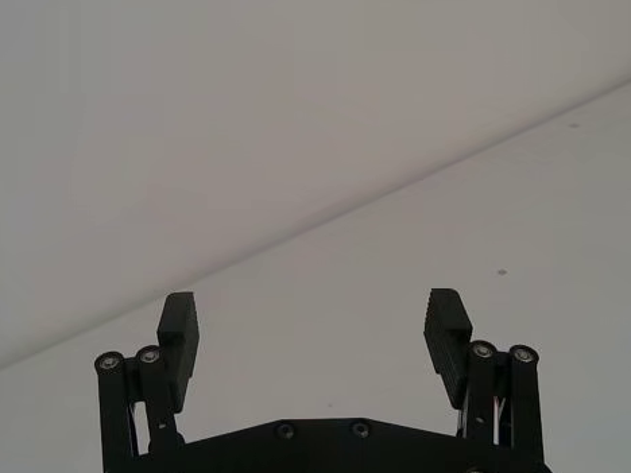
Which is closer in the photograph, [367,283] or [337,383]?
[337,383]

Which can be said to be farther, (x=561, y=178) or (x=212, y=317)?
(x=561, y=178)

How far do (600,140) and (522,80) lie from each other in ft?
0.300

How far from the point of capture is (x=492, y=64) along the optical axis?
0.477 meters

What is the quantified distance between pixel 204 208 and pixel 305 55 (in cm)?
13.8

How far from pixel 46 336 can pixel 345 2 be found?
338mm

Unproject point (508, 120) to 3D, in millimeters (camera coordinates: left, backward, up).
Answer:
(-186, -522, 112)

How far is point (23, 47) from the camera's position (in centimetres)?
31.1

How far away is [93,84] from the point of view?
1.103ft

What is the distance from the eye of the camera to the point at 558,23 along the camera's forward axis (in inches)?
19.31

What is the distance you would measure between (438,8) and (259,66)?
6.13 inches

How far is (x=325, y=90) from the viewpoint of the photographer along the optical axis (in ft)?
1.357

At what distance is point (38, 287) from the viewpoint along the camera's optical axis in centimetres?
37.9

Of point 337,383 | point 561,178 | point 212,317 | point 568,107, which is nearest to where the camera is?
point 337,383

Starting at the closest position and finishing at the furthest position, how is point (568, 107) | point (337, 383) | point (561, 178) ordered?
point (337, 383), point (561, 178), point (568, 107)

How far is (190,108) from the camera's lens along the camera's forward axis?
37.2cm

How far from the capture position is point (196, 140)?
0.384 meters

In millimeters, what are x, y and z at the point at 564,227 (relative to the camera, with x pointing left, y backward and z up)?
(-180, -391, 7)

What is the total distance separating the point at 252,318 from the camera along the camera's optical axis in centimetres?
34.7

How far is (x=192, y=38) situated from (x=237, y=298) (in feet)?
0.585

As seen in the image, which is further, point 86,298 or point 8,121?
point 86,298

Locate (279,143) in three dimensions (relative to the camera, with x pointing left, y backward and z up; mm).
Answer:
(28, -416, 73)

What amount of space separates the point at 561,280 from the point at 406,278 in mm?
97
